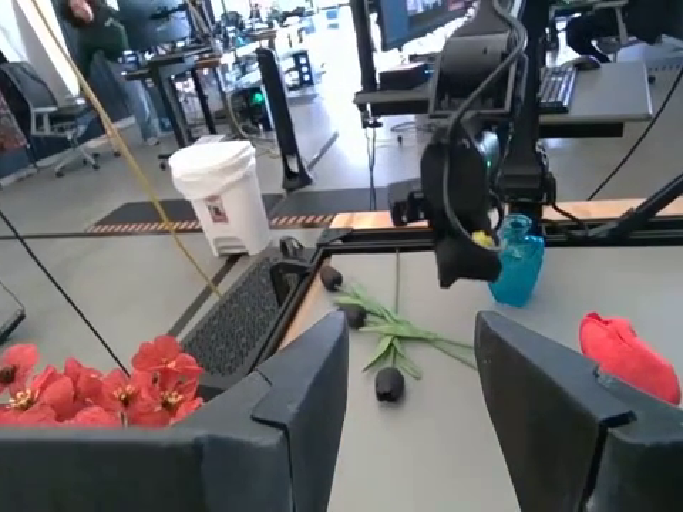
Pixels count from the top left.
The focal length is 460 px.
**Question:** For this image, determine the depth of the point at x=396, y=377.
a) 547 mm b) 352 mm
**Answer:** a

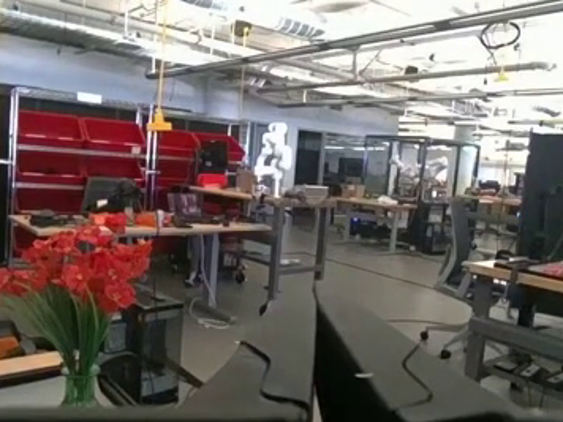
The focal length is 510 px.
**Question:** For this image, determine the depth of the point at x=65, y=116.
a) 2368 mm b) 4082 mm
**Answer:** b

